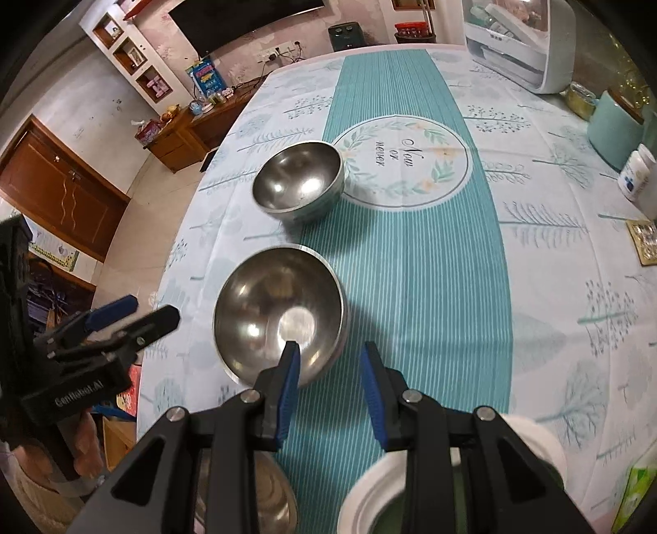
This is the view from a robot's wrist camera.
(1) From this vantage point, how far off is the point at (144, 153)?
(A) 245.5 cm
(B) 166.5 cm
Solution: A
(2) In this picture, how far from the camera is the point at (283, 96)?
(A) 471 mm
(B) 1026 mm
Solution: A
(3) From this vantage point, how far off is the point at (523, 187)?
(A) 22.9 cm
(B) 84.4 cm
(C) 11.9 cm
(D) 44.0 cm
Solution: A
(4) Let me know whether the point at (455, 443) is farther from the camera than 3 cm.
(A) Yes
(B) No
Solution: A
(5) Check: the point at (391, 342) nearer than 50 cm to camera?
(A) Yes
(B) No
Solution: A
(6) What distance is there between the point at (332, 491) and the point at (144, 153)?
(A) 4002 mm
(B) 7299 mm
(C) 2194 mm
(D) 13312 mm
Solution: A
